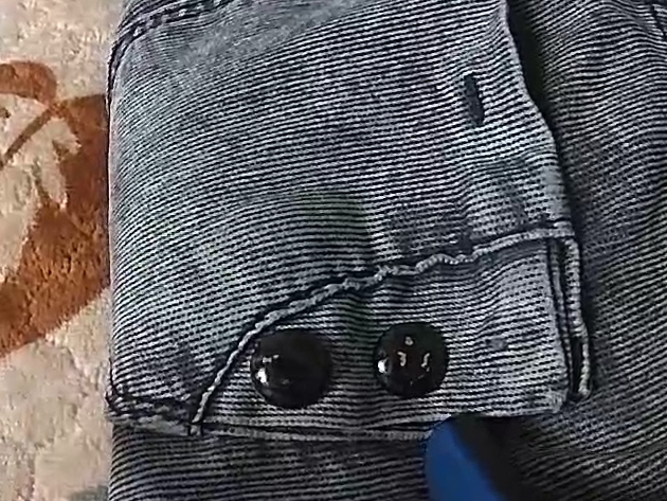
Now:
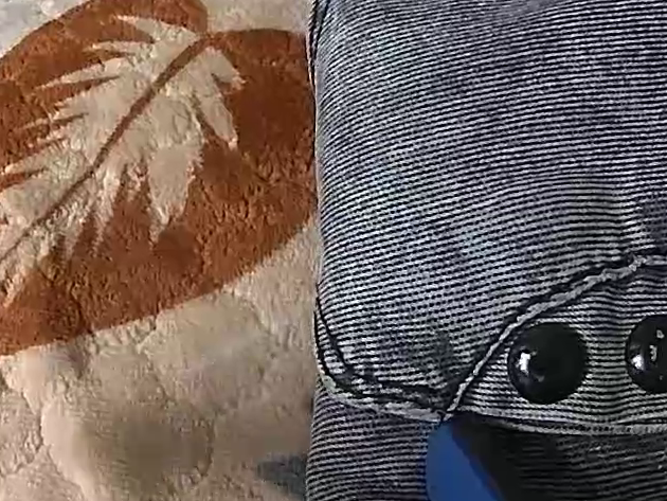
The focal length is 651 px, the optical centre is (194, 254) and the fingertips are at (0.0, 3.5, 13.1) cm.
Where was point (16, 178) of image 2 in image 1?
out of view
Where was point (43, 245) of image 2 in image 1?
out of view
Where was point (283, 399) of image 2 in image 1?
[91, 434]
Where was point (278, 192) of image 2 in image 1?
[98, 247]
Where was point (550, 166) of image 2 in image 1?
[290, 185]
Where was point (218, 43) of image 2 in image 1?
[62, 112]
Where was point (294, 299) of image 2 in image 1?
[104, 343]
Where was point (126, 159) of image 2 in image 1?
out of view
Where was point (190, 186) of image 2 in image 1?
[23, 248]
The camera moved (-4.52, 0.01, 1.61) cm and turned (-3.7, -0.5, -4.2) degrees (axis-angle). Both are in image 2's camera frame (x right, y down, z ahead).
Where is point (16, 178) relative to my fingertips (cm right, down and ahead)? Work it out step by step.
In image 1: out of view, so can't triangulate
Estimated depth ≈ 17.2 cm
Right of the camera ≈ -4.9 cm
Down from the camera ≈ -2.1 cm
Offset = (right, down, depth) - fingertips = (-4.9, -2.1, 17.2) - (0.0, 3.5, 13.1) = (-4.9, -5.6, 4.1) cm
Between the fingers? no
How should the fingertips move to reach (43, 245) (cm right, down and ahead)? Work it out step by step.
In image 1: out of view, so can't triangulate
Estimated depth ≈ 16.0 cm
Right of the camera = (x - centre x) · depth / focal length = (43 - 194) · 16.0 / 651 = -3.7 cm
Down from the camera = (y - centre y) · depth / focal length = (245 - 254) · 16.0 / 651 = -0.2 cm
Offset = (right, down, depth) - fingertips = (-3.7, -0.2, 16.0) - (0.0, 3.5, 13.1) = (-3.7, -3.7, 2.9) cm
Between the fingers? no
